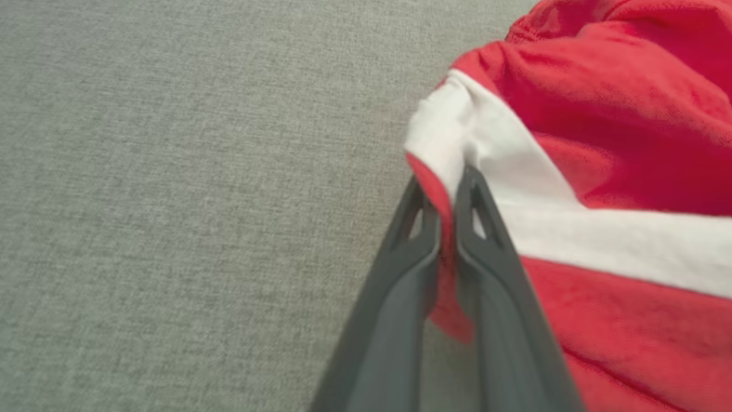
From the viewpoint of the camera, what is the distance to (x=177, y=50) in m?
0.197

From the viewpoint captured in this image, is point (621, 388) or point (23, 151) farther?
point (23, 151)

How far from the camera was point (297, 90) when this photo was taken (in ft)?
0.618

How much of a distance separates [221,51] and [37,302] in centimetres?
11.5

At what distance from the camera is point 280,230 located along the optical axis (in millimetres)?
151

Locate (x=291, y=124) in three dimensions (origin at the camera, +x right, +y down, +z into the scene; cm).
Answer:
(-2.8, -3.2, 17.7)

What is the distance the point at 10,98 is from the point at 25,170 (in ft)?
0.123

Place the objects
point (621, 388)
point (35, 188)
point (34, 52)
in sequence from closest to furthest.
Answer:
point (621, 388)
point (35, 188)
point (34, 52)

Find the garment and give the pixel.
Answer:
(722, 144)

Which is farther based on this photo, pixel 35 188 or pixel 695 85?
pixel 35 188

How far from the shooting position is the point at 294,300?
0.455 feet

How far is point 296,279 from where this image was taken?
0.466 ft

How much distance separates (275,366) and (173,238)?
1.99 inches

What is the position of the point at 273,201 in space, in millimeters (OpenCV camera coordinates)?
(-30, -2, 157)

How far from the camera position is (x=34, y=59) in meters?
0.187

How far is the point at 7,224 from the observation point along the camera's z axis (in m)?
0.147

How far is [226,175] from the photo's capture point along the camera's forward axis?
16.1 centimetres
